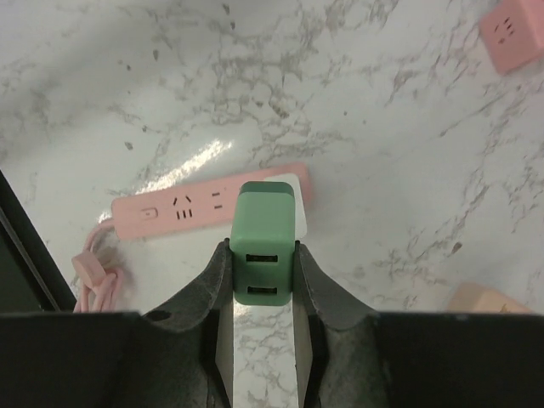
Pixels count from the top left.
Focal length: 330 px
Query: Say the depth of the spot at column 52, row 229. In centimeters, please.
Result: about 36.6 centimeters
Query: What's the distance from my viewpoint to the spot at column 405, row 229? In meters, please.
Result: about 0.352 meters
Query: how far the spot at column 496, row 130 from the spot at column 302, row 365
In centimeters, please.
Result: about 36.4 centimeters
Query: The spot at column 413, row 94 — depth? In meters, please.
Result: about 0.353 meters
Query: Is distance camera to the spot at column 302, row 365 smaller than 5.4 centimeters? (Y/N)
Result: N
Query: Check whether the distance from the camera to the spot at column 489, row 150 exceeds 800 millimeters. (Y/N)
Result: N
